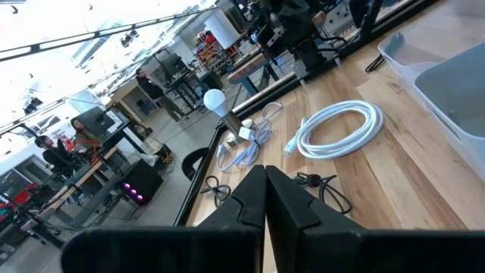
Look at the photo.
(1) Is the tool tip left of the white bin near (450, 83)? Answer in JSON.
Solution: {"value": true}
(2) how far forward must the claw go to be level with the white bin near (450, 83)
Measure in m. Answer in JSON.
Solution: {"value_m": 0.174}
